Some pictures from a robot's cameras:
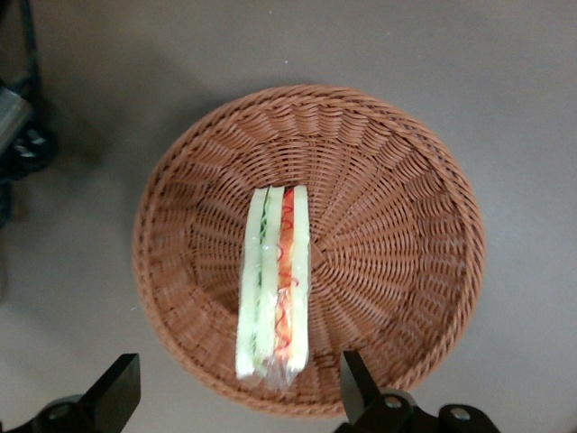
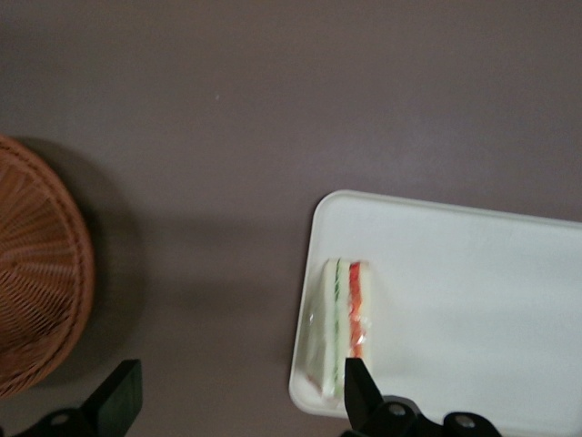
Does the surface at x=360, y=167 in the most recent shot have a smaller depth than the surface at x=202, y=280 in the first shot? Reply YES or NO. NO
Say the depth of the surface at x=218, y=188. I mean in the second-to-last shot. 0.315 m
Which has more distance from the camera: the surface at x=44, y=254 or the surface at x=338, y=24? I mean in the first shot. the surface at x=44, y=254
